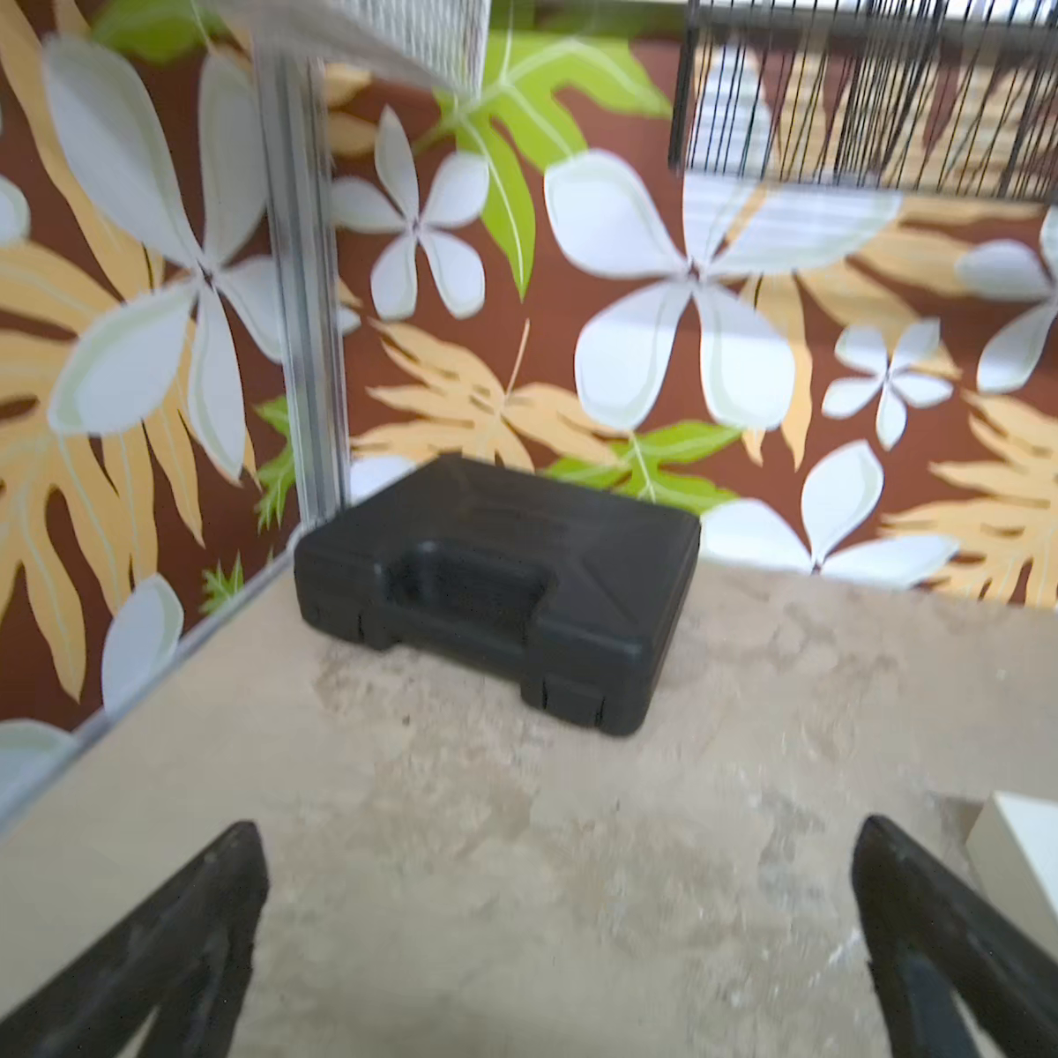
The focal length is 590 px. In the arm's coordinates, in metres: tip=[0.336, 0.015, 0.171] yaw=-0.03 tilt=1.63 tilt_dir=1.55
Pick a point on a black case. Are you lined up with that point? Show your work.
Black case: at (515, 570)
Going straight down, the gripper lands: below the image
Error right in the image ~ -0.020 m
Error up in the image ~ 0.246 m
Image right, in the arm's axes = (cos(yaw), sin(yaw)) = (cos(-0.03), sin(-0.03)) = (1.000, -0.030)
Image up, in the arm's axes = (-sin(yaw), cos(yaw)) = (0.030, 1.000)
Move = error right * image right + error up * image up = -0.020 * (1.000, -0.030) + 0.246 * (0.030, 1.000) = (-0.013, 0.247) m
New position = tip + move = (0.336, 0.015) + (-0.013, 0.247) = (0.323, 0.262) m
Length of the move = sqrt((-0.013)**2 + 0.247**2) = 0.247 m
Lined up (within 0.02 m)? 0.247 >= 0.02, so no
